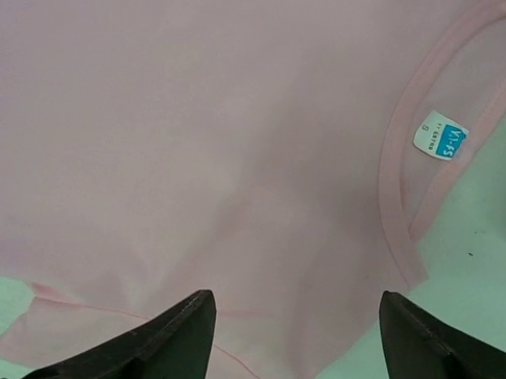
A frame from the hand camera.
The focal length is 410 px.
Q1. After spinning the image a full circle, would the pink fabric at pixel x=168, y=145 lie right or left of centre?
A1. left

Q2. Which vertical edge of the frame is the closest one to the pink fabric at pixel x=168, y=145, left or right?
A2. left

